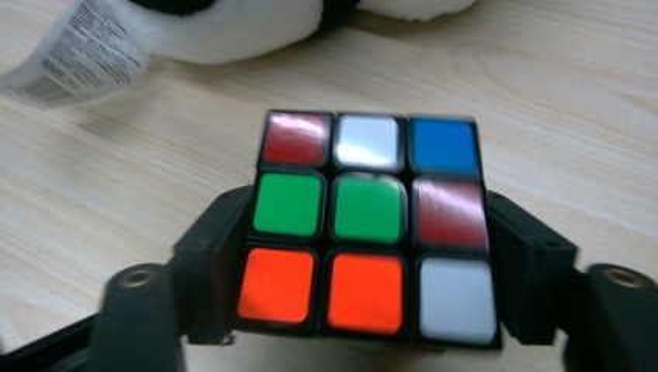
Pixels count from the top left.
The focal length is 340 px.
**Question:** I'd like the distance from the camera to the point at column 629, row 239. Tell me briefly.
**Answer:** 13.1cm or so.

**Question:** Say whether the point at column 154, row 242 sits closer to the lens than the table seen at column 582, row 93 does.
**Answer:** yes

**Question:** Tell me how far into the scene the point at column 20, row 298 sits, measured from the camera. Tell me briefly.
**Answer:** About 12.8cm.

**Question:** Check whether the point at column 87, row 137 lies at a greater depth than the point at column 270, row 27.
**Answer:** yes

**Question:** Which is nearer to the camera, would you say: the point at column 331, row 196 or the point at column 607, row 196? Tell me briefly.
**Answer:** The point at column 331, row 196.

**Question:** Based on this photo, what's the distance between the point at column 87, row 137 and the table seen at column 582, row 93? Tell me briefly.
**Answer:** 24.0cm or so.

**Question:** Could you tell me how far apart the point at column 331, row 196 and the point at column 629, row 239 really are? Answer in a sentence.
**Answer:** That's roughly 13.2cm.

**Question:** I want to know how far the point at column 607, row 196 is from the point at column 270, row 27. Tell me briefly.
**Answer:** ~15.6cm

